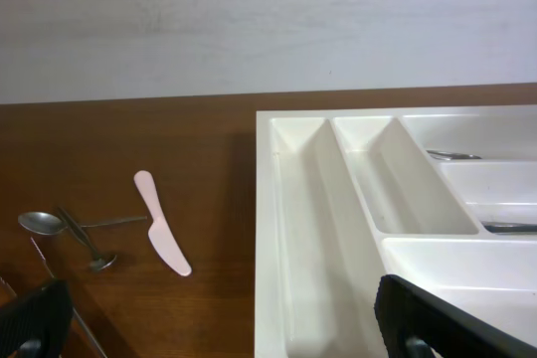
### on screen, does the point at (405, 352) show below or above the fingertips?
The point at (405, 352) appears below the fingertips in the photo.

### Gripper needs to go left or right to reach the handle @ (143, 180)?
left

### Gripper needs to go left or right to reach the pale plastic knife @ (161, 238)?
left

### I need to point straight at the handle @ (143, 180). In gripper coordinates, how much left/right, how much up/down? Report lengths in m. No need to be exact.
It's 0.10 metres left and 0.11 metres down.

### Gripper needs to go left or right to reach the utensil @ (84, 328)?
left

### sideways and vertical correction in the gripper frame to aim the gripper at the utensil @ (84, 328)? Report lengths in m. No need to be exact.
Shift 0.11 metres left and 0.14 metres down.

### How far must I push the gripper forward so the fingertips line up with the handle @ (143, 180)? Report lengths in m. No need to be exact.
0.29 metres forward.

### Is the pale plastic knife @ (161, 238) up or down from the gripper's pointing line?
It's down.

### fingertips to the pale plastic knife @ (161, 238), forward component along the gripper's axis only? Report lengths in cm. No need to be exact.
Close to 19 centimetres.

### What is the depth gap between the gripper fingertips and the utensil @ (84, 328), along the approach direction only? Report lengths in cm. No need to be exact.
10 centimetres or so.

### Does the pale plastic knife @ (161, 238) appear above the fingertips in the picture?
Yes.

